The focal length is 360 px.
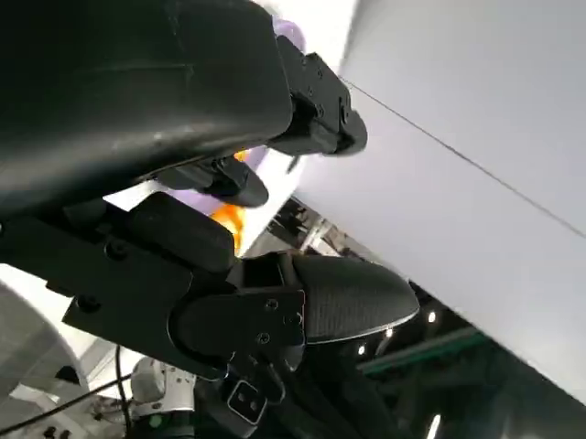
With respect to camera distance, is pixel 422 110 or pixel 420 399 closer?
pixel 422 110

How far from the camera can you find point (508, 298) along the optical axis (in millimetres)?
614

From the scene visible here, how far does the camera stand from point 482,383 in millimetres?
2778

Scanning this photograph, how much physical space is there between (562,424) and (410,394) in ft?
4.02

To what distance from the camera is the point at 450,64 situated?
1.445 feet

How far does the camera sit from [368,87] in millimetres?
512

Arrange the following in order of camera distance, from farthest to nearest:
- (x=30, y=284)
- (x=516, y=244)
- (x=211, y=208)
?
1. (x=516, y=244)
2. (x=211, y=208)
3. (x=30, y=284)

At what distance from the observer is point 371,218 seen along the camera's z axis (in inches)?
26.11

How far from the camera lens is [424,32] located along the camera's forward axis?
1.425 feet

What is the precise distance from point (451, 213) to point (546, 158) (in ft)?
0.51

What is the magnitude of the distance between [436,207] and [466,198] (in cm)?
5.0

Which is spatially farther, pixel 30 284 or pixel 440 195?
pixel 440 195

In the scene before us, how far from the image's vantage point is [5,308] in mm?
1119

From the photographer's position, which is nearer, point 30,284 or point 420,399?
point 30,284

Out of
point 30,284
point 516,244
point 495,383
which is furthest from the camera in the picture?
point 495,383

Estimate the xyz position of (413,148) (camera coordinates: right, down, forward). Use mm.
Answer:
(171, -108, 535)

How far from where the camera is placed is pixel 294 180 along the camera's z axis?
67.2 cm

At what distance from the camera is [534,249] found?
53.5 cm

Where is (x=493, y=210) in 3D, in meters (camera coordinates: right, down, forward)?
(0.289, -0.015, 0.531)

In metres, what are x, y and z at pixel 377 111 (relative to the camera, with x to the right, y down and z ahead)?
(0.117, -0.162, 0.527)

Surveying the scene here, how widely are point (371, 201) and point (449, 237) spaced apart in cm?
14.3

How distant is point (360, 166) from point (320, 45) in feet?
0.77

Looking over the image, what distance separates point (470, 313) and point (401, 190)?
0.29m
